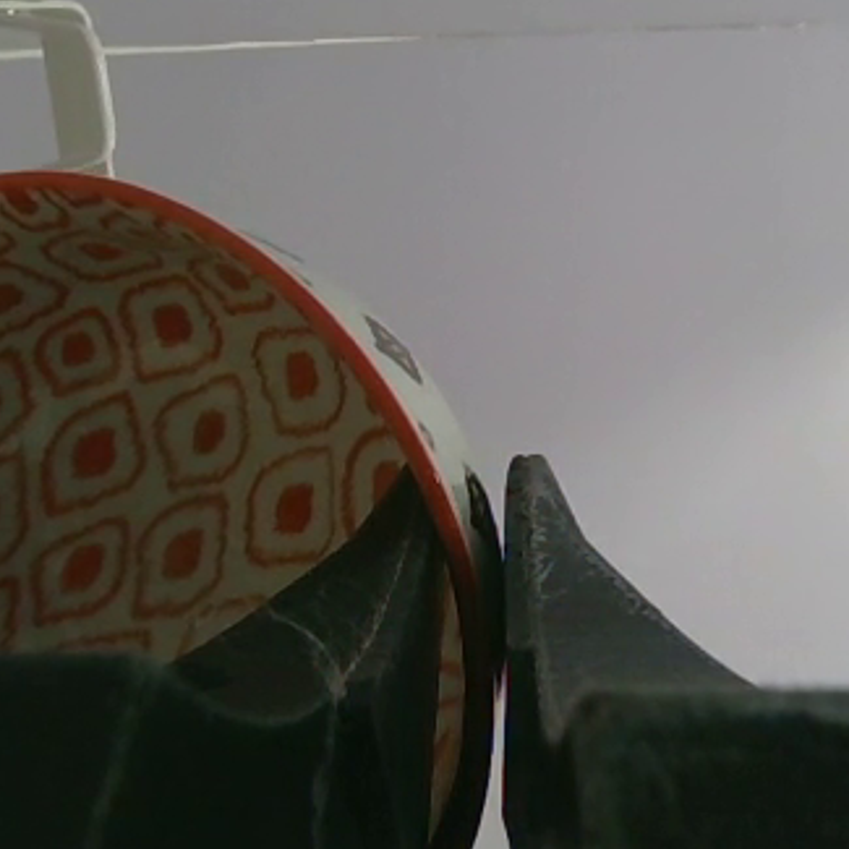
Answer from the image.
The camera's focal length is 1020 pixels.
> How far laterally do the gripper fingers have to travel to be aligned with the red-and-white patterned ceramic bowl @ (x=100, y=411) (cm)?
6.6 centimeters left
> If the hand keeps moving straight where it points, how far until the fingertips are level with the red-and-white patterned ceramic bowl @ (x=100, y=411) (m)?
0.022 meters
